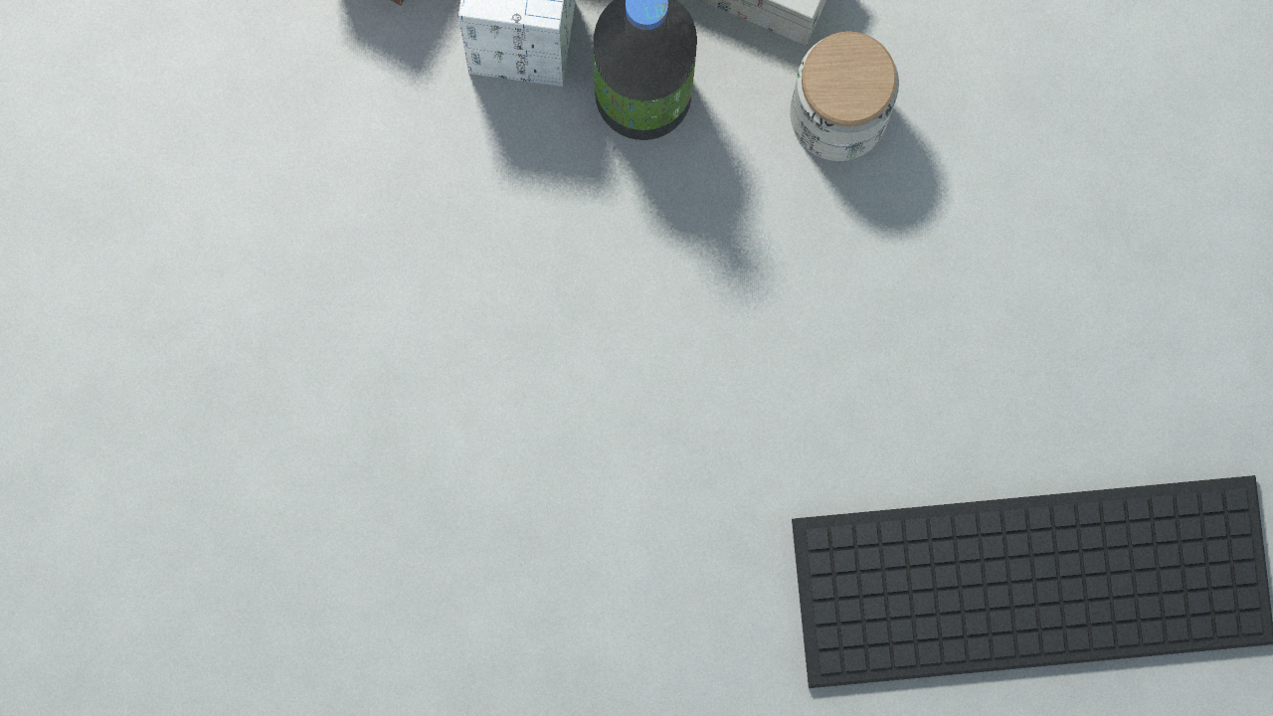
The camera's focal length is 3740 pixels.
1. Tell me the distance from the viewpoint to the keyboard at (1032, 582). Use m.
2.86 m
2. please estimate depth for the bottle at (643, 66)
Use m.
2.71 m
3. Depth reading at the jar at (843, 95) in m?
2.79 m
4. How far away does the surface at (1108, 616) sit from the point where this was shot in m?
2.86 m
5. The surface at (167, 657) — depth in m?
2.86 m
